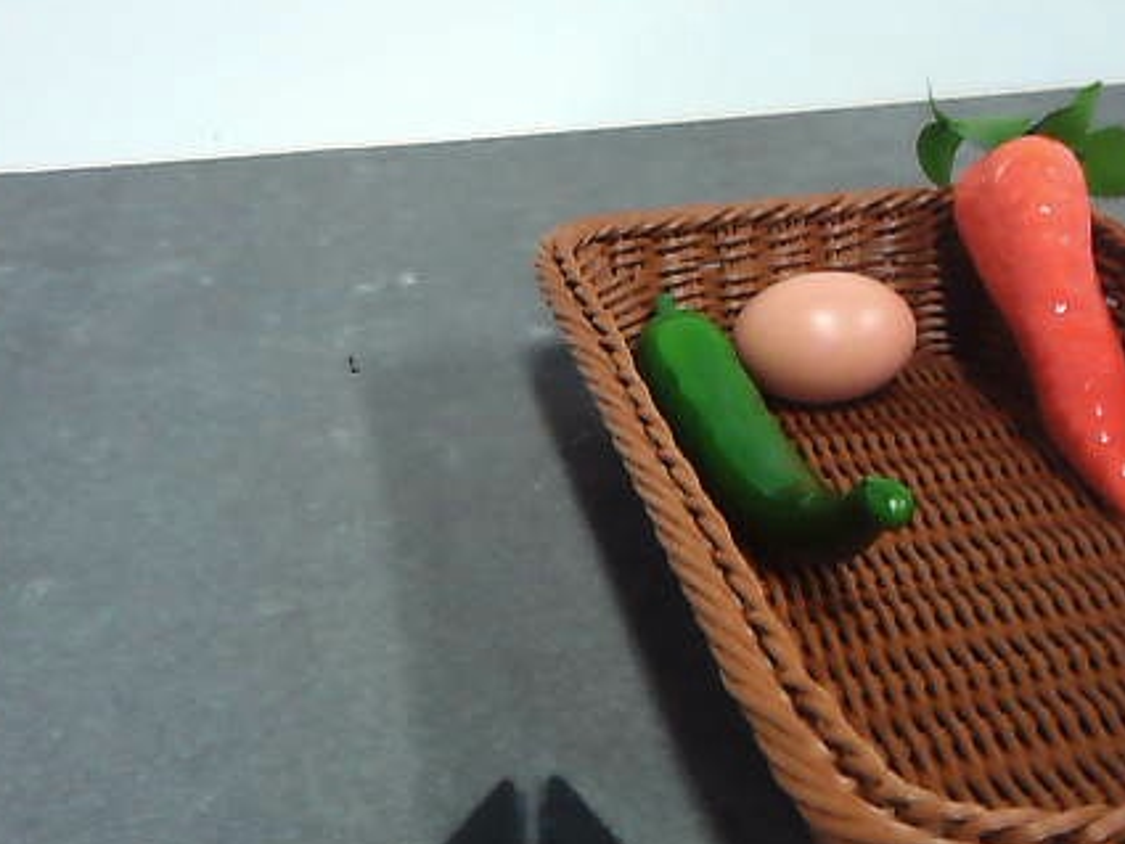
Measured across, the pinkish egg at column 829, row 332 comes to 0.06 metres.
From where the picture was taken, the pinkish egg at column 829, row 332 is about 0.39 metres away.
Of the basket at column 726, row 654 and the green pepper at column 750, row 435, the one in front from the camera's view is the basket.
